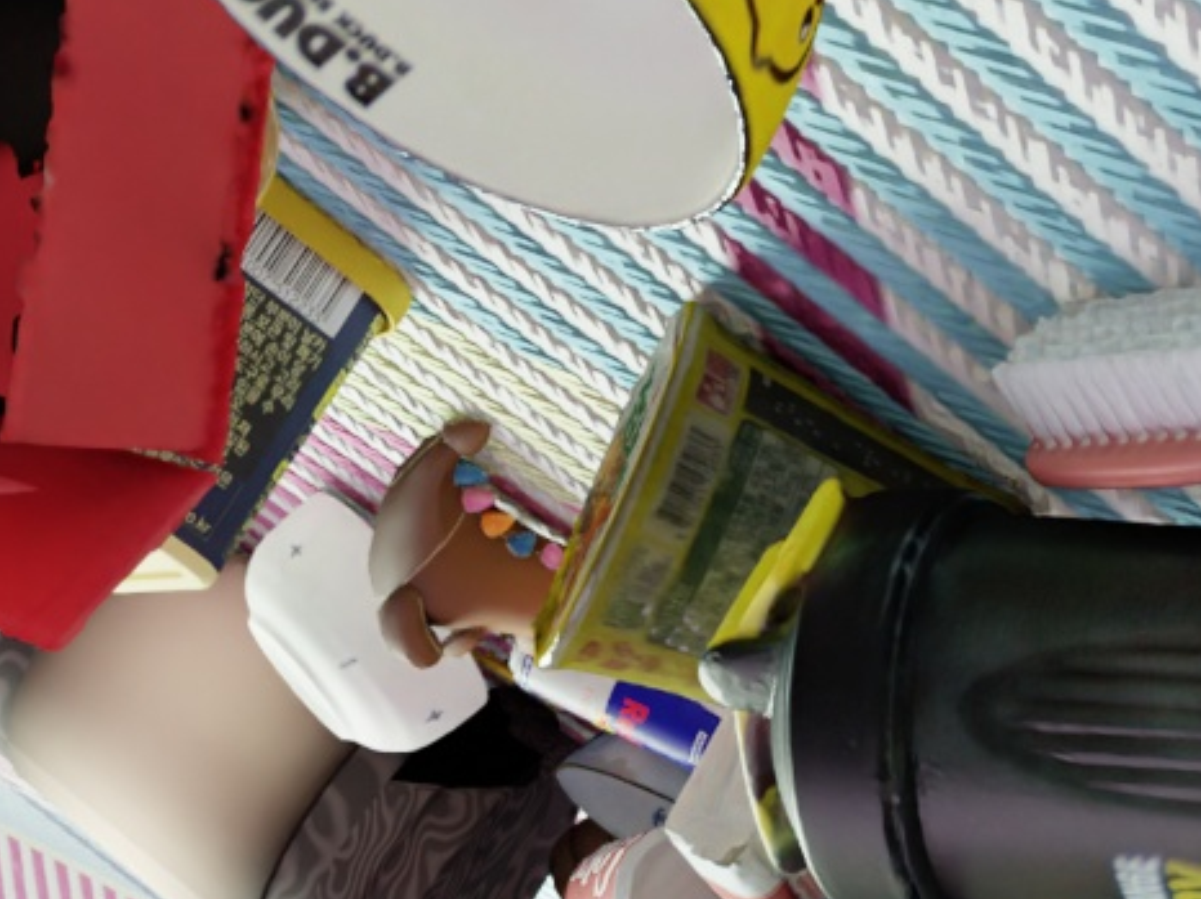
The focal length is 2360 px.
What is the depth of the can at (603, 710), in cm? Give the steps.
Edge pixels: (510, 655), (708, 741)
Actual size ≈ 8.0 cm
Size in pixels = √((708 - 510)² + (741 - 655)²) = 216 px
Distance from the camera = focal length · actual size / size in pixels = 2360 · 8.0 / 216 = 87.4 cm
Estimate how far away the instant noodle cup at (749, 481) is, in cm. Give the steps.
Edge pixels: (759, 336), (534, 662)
Actual size ≈ 9.9 cm
Size in pixels = √((759 - 534)² + (662 - 336)²) = 396 px
Distance from the camera = focal length · actual size / size in pixels = 2360 · 9.9 / 396 = 59.0 cm
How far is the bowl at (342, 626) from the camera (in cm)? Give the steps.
Edge pixels: (272, 528), (434, 742)
Actual size ≈ 10.3 cm
Size in pixels = √((434 - 272)² + (742 - 528)²) = 268 px
Distance from the camera = focal length · actual size / size in pixels = 2360 · 10.3 / 268 = 90.7 cm
